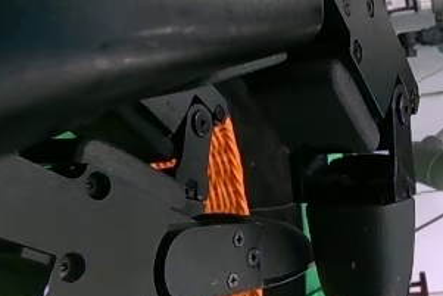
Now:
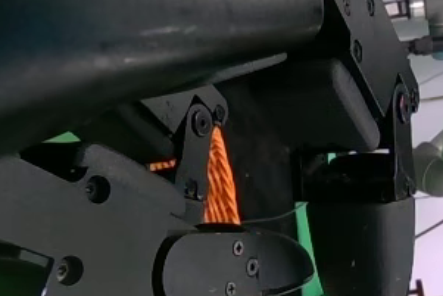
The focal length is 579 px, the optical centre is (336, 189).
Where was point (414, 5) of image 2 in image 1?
out of view
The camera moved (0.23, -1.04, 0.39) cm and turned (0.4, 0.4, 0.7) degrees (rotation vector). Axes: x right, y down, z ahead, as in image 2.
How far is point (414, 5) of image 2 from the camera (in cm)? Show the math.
Match in image 1: out of view, so can't triangulate
Depth by eye: about 151.0 cm
